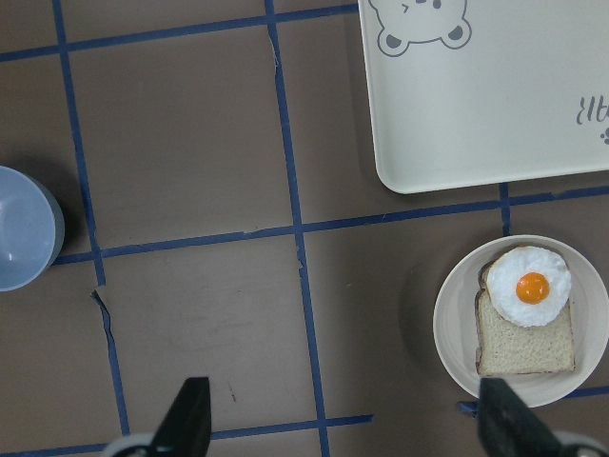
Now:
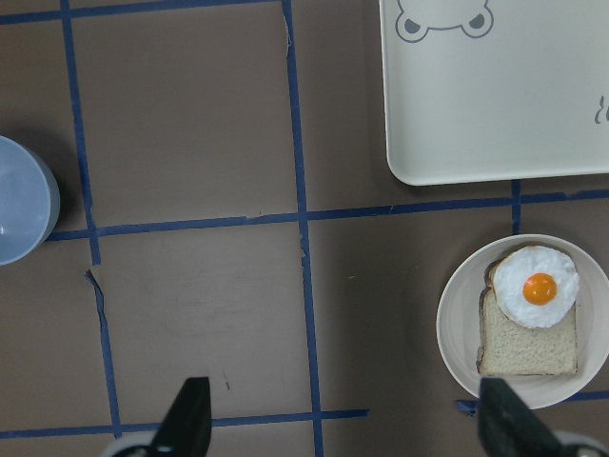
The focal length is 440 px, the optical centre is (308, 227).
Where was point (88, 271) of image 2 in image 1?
[93, 292]
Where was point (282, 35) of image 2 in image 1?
[269, 57]
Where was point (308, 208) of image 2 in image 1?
[303, 221]
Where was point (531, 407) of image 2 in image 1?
[531, 405]
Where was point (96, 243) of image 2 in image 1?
[101, 264]
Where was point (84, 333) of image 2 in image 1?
[92, 353]
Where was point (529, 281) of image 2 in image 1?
[521, 281]
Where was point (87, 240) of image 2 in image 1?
[92, 262]
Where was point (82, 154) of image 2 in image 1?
[84, 180]
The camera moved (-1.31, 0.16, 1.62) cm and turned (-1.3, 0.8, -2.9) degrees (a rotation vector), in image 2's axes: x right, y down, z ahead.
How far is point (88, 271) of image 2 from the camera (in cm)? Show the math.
Match in image 1: (93, 292)
Lens distortion: small
Without the rotation = (93, 292) rotated by (1.3, -0.8, 2.9) degrees = (83, 271)
Parallax in x = 83 - 88 = -5 px, too small to triangulate
Estimated depth ~ 51.4 cm
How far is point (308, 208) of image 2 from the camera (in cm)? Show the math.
Match in image 1: (303, 221)
Lens distortion: small
Without the rotation = (303, 221) rotated by (1.3, -0.8, 2.9) degrees = (297, 211)
Parallax in x = 297 - 308 = -11 px
Pixels from centre = 297 - 308 = -11 px
Depth = (focal length * move right - pixels from centre * move ahead) / parallax = (440 * (-1.31) - (-11) * 1.62) / (-11) = (-576.4 - (-17.82)) / (-11) = -558.58 / (-11) = 50.8 cm
